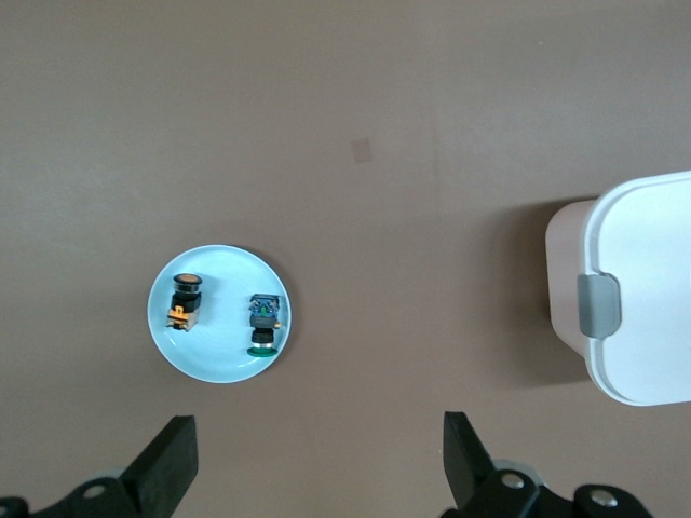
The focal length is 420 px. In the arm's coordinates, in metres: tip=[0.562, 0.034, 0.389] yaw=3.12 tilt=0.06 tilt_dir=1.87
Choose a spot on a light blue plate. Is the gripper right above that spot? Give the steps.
Light blue plate: pixel (209, 353)
Spot straight below the gripper: (335, 268)
Gap right in the picture ≈ -0.174 m
Gap up in the picture ≈ -0.113 m
Picture right, in the arm's axes = (cos(yaw), sin(yaw)) = (cos(3.12), sin(3.12)) = (-1.000, 0.022)
Picture up, in the arm's axes = (-sin(yaw), cos(yaw)) = (-0.022, -1.000)
Move = gap right × picture right + gap up × picture up = -0.174 × (-1.000, 0.022) + (-0.113) × (-0.022, -1.000) = (0.176, 0.109) m
Goal = tip + move = (0.562, 0.034) + (0.176, 0.109) = (0.738, 0.143) m
Distance to move = √(0.176² + 0.109²) = 0.207 m
Lined up (within 0.02 m)? 0.207 ≥ 0.02, so no
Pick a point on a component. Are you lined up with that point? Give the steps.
Component: pixel (184, 313)
Spot straight below the gripper: (335, 268)
Gap right in the picture ≈ -0.192 m
Gap up in the picture ≈ -0.048 m
Picture right, in the arm's axes = (cos(yaw), sin(yaw)) = (cos(3.12), sin(3.12)) = (-1.000, 0.022)
Picture up, in the arm's axes = (-sin(yaw), cos(yaw)) = (-0.022, -1.000)
Move = gap right × picture right + gap up × picture up = -0.192 × (-1.000, 0.022) + (-0.048) × (-0.022, -1.000) = (0.193, 0.044) m
Goal = tip + move = (0.562, 0.034) + (0.193, 0.044) = (0.755, 0.078) m
Distance to move = √(0.193² + 0.044²) = 0.198 m
Lined up (within 0.02 m)? 0.198 ≥ 0.02, so no
